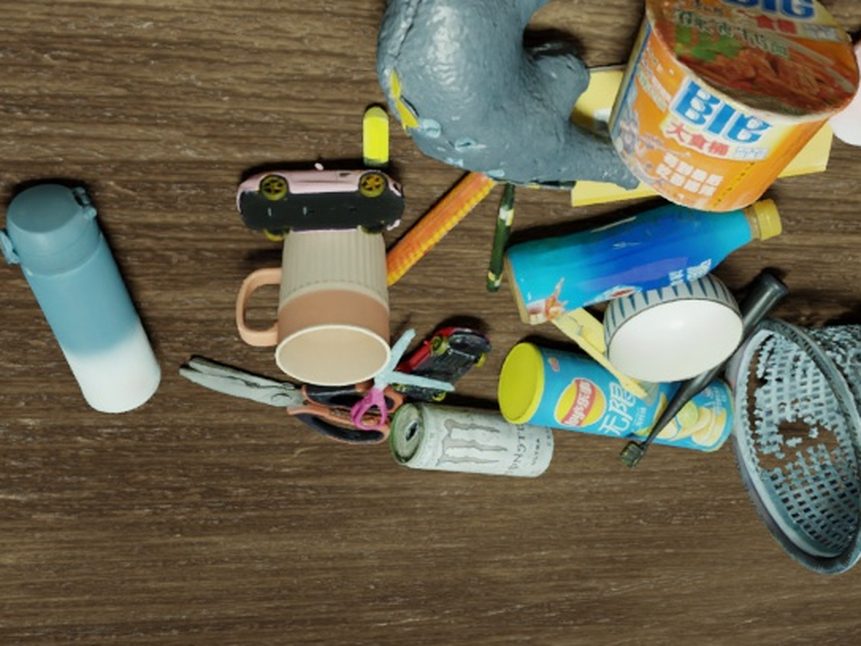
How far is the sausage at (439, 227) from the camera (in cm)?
112.5
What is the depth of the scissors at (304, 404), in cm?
127.3
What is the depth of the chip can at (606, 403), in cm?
130.8
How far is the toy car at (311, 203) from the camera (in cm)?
106.9
